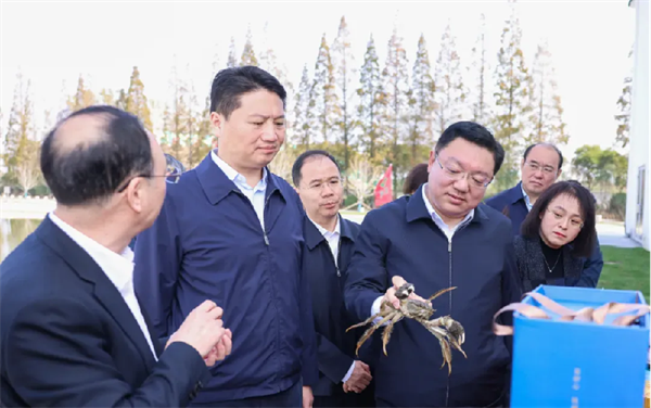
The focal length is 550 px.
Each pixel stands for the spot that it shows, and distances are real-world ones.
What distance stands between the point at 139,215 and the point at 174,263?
708 mm

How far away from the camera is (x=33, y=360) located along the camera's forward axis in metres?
1.11

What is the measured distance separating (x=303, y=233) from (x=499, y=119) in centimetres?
2734

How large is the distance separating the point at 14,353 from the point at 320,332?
199cm

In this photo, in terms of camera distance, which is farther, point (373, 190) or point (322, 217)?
point (373, 190)

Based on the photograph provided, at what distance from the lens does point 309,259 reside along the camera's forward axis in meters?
3.00

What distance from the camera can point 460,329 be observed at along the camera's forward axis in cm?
184

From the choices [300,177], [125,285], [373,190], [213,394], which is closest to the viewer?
[125,285]

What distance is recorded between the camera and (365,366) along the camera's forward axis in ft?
9.64

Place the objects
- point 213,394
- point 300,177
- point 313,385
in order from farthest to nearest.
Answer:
point 300,177
point 313,385
point 213,394

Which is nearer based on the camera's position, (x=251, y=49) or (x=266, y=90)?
(x=266, y=90)

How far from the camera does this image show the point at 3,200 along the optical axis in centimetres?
3591

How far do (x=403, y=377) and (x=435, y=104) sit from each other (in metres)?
31.4

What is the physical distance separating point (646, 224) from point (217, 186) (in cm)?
1518

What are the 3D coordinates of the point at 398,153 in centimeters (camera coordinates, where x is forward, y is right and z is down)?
(3300, 443, -305)

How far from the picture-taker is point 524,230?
3.08 metres

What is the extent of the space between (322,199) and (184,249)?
1.28 meters

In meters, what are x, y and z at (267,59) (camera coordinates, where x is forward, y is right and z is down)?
(35.28, -3.76, -9.38)

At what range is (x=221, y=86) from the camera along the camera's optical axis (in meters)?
2.32

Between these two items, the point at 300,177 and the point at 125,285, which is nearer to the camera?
the point at 125,285

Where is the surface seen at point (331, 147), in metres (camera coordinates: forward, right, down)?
(34.31, 0.38, -3.59)

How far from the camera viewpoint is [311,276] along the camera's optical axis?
2977 millimetres

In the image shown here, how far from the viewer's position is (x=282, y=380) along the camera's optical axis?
7.02 feet
